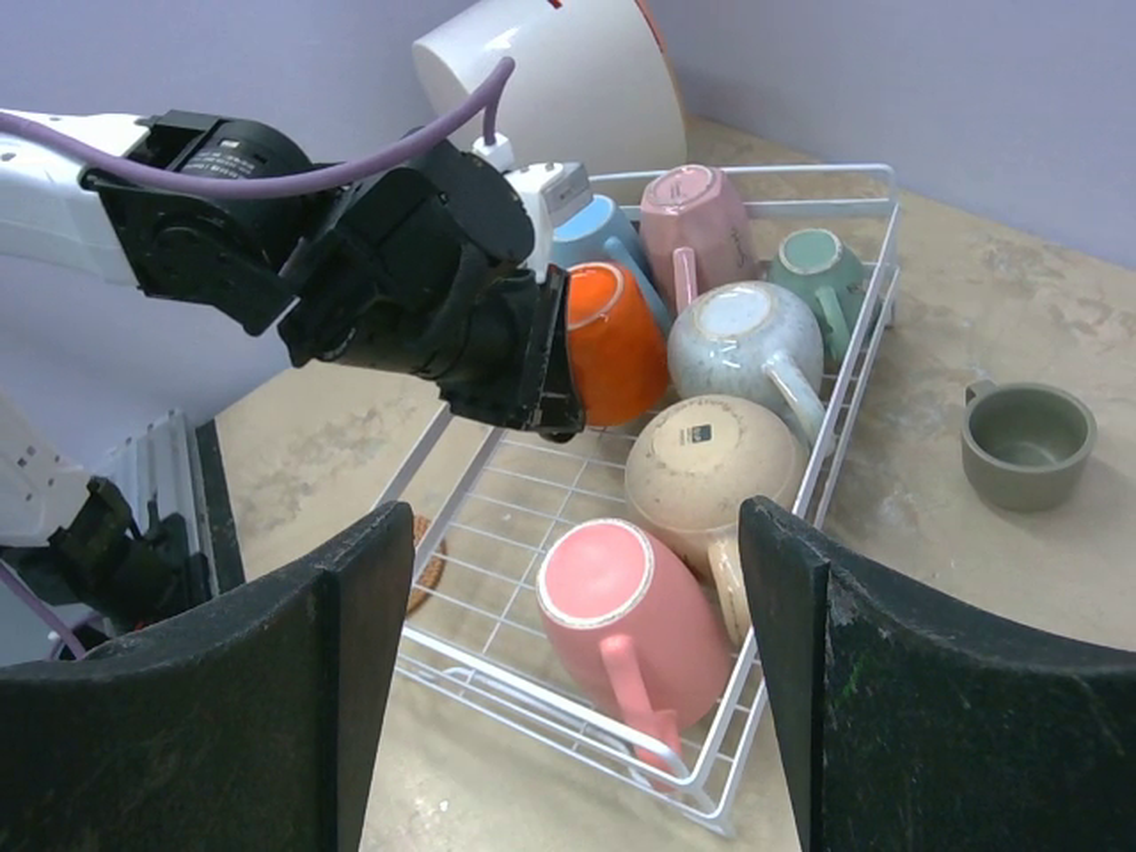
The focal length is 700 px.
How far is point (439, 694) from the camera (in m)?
0.478
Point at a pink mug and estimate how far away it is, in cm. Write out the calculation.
Pixel: (636, 634)
Edges: (580, 687), (692, 575)
Size in the image = √((692 - 580)² + (687 - 575)²) = 158 px
Real size ≈ 7.3 cm
Distance from the camera = focal length × real size / size in the image = 700 × 7.3 / 158 = 32.3 cm
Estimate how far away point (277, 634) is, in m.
0.083
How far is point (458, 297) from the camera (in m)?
0.315
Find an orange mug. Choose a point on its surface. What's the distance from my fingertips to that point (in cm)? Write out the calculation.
Where the fingertips would meet: at (574, 509), depth ≈ 15.0 cm
Orange mug: at (616, 347), depth ≈ 45.1 cm
Forward = object depth - fingertip depth = 45.1 - 15.0 = 30.1 cm
Right of the fingertips ≈ 2.5 cm
Down from the fingertips ≈ -7.3 cm
Straight-line distance = √(forward² + right² + down²) = √(30.1² + 2.5² + (-7.3)²) = 31.1 cm
